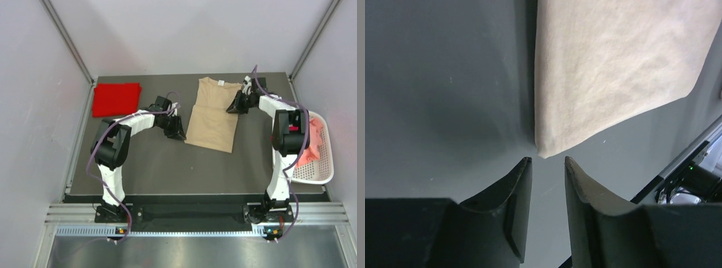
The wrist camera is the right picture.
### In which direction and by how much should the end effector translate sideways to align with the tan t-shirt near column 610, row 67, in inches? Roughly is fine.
2 to the right

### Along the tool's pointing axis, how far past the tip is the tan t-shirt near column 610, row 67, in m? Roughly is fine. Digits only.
0.06

